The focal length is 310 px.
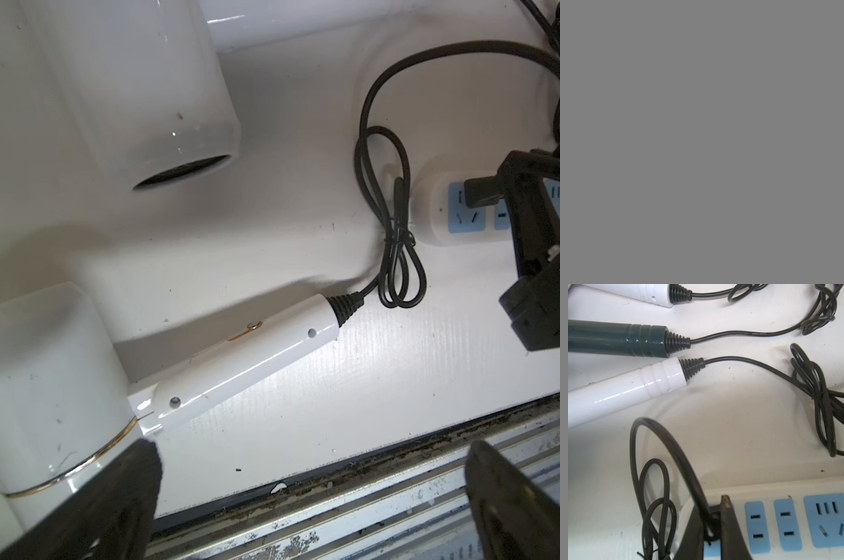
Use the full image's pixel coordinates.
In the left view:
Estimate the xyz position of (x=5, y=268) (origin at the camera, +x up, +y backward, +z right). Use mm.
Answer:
(6, -195, -156)

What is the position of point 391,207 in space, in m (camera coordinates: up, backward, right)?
(0.052, -0.234, 0.088)

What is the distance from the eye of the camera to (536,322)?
0.441 feet

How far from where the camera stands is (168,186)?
202 millimetres

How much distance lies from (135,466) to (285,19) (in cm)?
20.8

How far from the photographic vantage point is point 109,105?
141 mm

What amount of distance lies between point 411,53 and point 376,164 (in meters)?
0.08

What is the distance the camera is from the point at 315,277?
9.11 inches

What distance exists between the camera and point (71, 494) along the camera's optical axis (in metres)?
0.16

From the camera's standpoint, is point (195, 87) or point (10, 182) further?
point (10, 182)

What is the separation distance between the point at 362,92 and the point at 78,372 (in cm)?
23.5

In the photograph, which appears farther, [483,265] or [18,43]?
[483,265]

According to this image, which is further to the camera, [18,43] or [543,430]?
[543,430]

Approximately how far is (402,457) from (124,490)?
26.7 cm

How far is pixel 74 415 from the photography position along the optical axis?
0.16 m

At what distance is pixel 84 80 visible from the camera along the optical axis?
14.1 cm

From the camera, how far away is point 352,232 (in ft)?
0.76

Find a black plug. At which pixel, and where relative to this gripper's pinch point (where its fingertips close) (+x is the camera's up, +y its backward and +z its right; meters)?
[480,192], offset (0.109, -0.116, 0.135)
